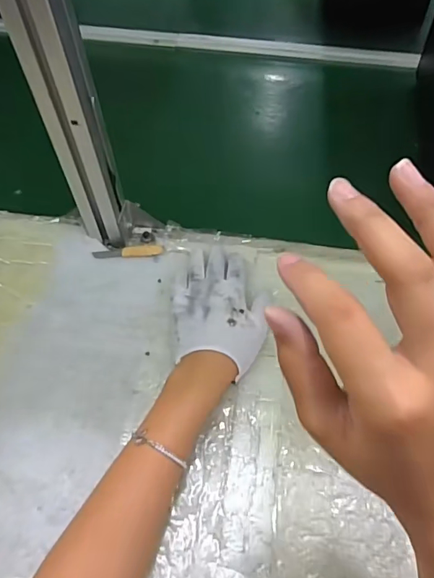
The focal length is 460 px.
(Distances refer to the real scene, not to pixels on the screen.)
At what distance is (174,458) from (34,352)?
0.201 metres

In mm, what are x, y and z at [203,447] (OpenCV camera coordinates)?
(-12, 150, 445)

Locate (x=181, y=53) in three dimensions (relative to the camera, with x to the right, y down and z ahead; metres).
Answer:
(-0.059, -0.404, 0.794)

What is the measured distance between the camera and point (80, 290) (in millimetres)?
537

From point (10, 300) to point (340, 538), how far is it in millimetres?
417

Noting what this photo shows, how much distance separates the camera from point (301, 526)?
40.5 cm

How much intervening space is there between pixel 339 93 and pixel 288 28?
47.5cm

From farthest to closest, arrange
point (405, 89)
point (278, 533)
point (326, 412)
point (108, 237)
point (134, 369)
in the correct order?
point (405, 89), point (108, 237), point (134, 369), point (278, 533), point (326, 412)

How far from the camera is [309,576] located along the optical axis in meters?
0.387

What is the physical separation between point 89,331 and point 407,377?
1.323 ft

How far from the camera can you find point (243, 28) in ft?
3.829

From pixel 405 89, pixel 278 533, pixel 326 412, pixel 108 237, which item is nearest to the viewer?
pixel 326 412

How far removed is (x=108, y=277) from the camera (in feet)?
1.791

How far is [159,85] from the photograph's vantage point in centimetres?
81.0

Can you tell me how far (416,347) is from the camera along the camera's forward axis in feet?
0.567

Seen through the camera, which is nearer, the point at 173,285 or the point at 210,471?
the point at 210,471

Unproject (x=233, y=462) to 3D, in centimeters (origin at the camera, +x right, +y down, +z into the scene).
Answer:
(1.6, 16.2, 43.8)

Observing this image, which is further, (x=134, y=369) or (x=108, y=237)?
(x=108, y=237)

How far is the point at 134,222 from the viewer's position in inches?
22.83

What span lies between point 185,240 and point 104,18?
0.912m

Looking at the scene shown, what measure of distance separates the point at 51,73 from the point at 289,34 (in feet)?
3.086

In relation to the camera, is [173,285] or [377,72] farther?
[377,72]

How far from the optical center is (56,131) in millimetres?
435
